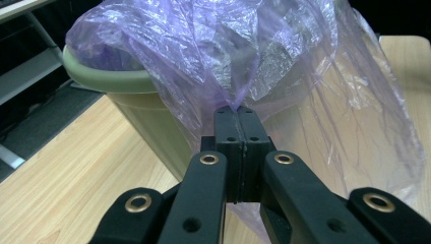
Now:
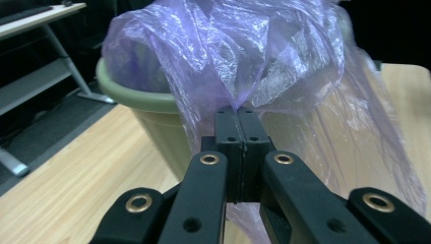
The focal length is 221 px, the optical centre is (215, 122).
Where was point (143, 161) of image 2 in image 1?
[133, 149]
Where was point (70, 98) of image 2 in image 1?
[63, 89]
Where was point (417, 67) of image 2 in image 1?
[416, 38]
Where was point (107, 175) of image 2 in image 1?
[96, 165]
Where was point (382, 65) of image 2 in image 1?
[381, 38]
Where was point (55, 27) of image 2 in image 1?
[39, 15]
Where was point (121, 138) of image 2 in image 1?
[110, 127]
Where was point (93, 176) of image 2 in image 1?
[82, 167]
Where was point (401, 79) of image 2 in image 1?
[399, 52]
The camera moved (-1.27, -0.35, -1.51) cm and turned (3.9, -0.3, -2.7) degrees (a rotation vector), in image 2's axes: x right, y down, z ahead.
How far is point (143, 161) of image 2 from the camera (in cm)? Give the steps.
In image 1: (133, 149)
Lens distortion: small
Corrected for the turn = (133, 149) rotated by (-3.9, 0.3, 2.7) degrees = (132, 160)
Disparity in x = 132 - 143 = -11 px
Pixels from centre = 132 - 215 = -83 px
Depth = (focal length * move right - pixels from centre * move ahead) / disparity = (221 * (-1.27) - (-83) * (-1.51)) / (-11) = (-280.67 - 125.33) / (-11) = -406 / (-11) = 36.9 cm
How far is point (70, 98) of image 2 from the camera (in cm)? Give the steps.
In image 1: (63, 89)
Lens distortion: small
Corrected for the turn = (63, 89) rotated by (-3.9, 0.3, 2.7) degrees = (67, 97)
Disparity in x = 67 - 70 = -3 px, too small to triangulate
Estimated depth ≈ 202.8 cm
